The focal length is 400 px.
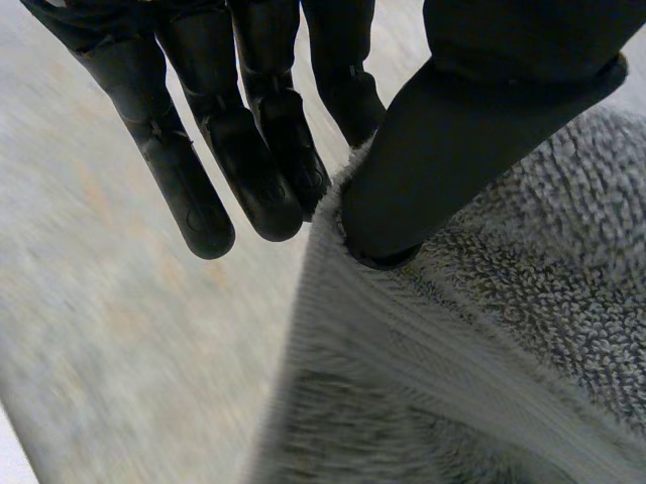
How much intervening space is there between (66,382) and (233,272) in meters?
0.27

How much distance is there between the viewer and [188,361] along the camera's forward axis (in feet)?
1.79

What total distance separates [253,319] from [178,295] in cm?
11.1

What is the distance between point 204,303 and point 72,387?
20.5 cm

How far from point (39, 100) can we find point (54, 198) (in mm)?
151

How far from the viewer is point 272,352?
21.91 inches

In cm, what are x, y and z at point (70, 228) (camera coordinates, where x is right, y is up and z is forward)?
(-36.1, 2.4, 55.9)

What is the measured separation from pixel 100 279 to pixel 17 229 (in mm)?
138

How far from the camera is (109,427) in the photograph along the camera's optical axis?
525 mm

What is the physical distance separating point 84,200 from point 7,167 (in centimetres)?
11.8

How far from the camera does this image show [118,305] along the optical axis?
0.55 metres

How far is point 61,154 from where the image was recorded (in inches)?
22.51

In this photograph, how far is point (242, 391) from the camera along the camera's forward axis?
54.5 centimetres

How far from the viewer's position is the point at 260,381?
0.55 metres

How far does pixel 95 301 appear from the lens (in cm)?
54.7

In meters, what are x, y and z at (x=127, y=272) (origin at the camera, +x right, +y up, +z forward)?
(-0.277, -0.039, 0.556)

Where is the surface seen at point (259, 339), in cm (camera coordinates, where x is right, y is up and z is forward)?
(-9.0, -13.2, 55.7)

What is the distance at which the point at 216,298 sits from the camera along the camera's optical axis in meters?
0.56
